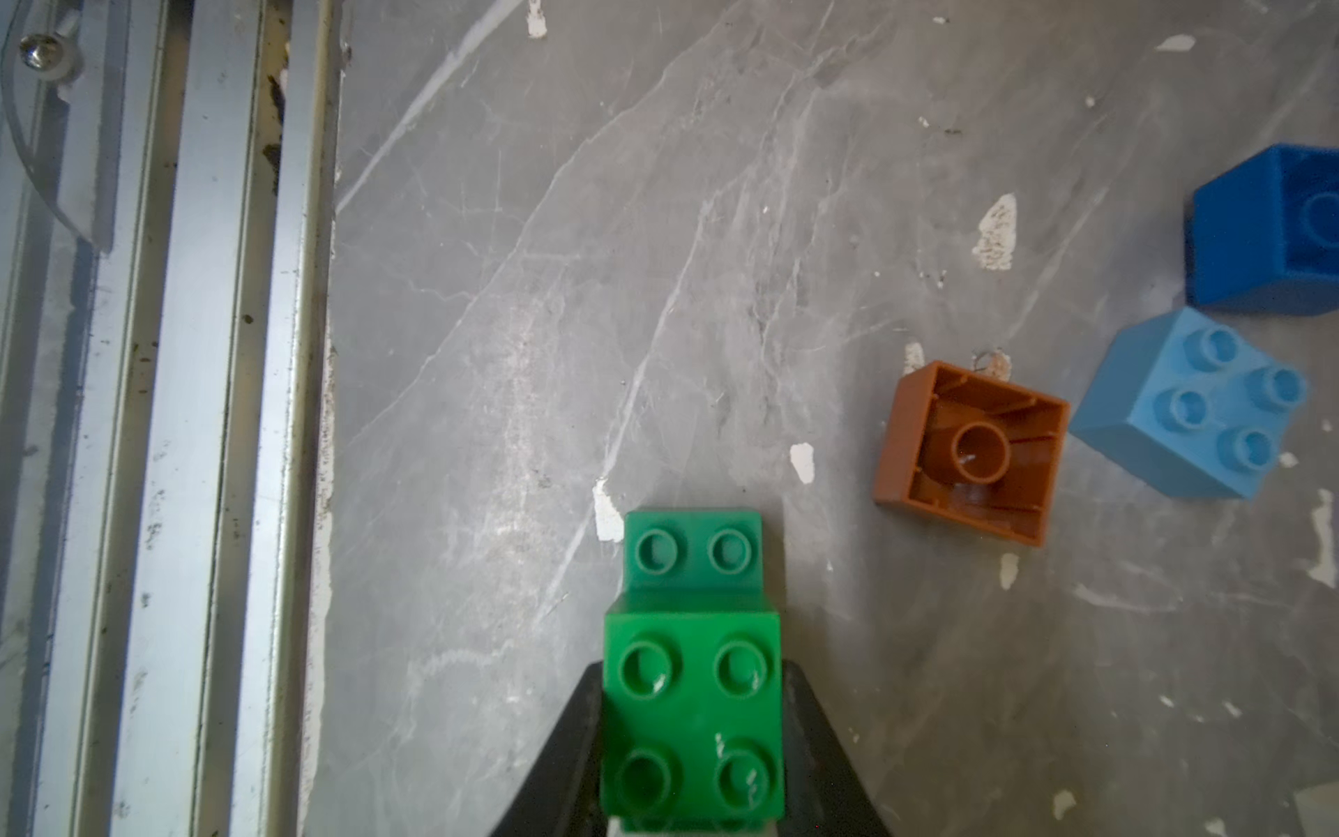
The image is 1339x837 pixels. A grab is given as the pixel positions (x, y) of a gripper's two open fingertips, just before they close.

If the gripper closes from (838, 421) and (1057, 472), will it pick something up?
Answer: Yes

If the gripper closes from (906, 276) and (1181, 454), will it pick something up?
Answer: No

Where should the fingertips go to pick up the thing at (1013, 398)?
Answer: [[814, 411], [1081, 506]]

